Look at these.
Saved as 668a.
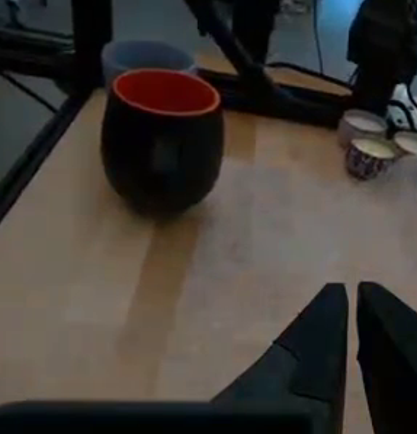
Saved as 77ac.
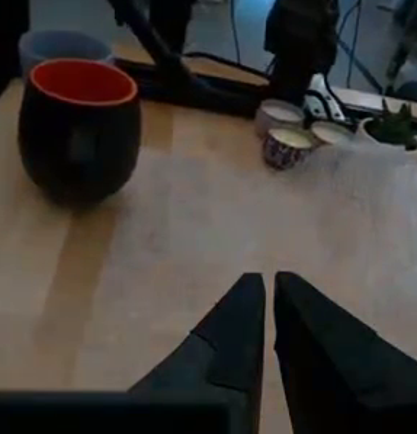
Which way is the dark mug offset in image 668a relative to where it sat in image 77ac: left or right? Right.
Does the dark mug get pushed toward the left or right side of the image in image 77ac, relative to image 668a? Left.
